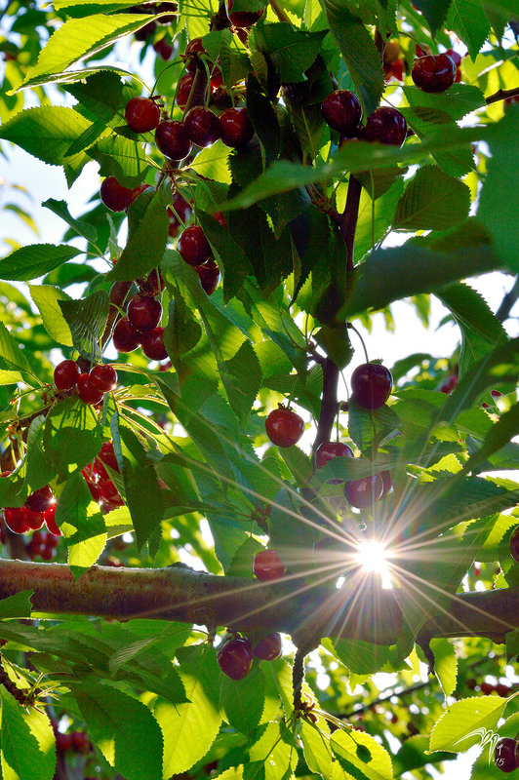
Is the ripe red cherry at (341, 111) small enough across to fit a 1 cm opening? Yes or no?
no
